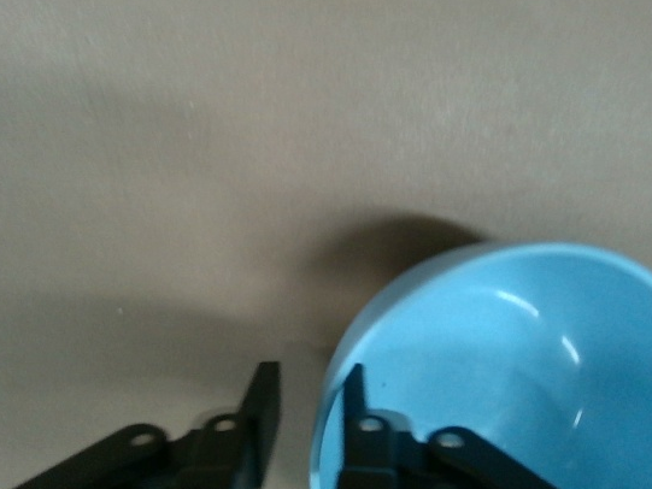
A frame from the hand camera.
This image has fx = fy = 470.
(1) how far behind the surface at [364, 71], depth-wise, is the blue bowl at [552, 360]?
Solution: 2.5 cm
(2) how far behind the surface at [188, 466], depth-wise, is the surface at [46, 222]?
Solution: 6.1 cm
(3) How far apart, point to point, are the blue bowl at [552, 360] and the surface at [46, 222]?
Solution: 19.6 cm
